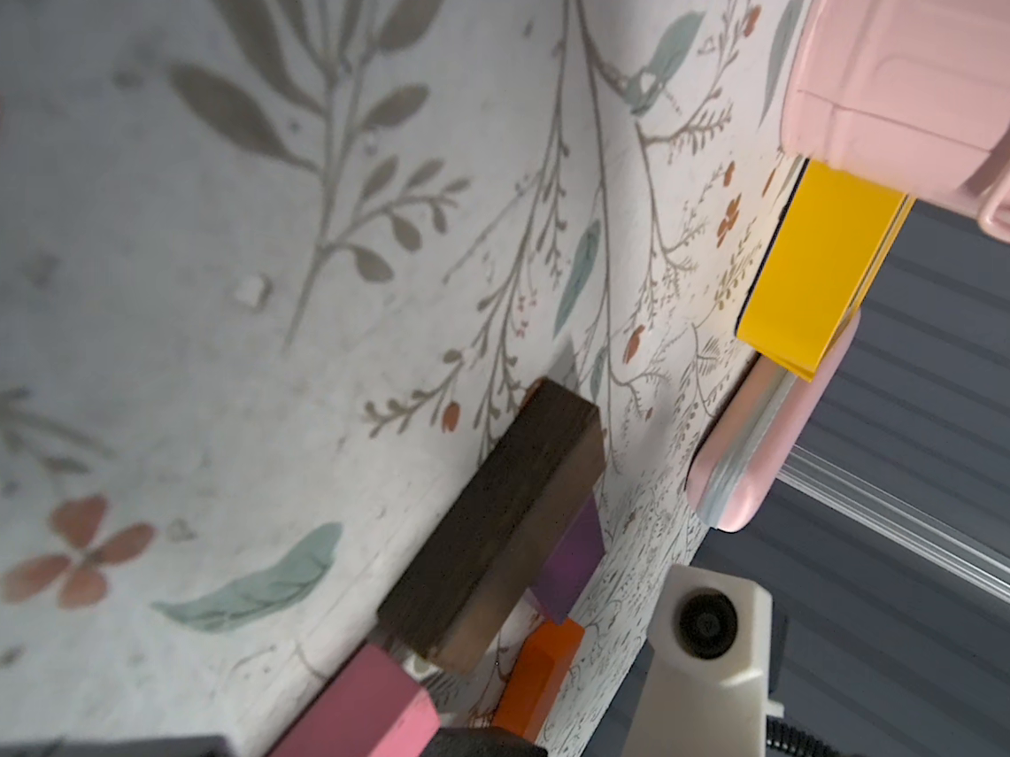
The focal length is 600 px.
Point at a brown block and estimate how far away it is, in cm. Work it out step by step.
Pixel: (447, 606)
Opposite edges: (417, 651), (591, 402)
Size in pixels = √((591 − 417)² + (651 − 402)²) = 304 px
Actual size ≈ 5.9 cm
Depth = focal length × actual size / size in pixels = 600 × 5.9 / 304 = 11.6 cm
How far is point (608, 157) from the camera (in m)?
0.112
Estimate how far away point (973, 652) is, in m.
0.728
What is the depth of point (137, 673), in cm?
7.3
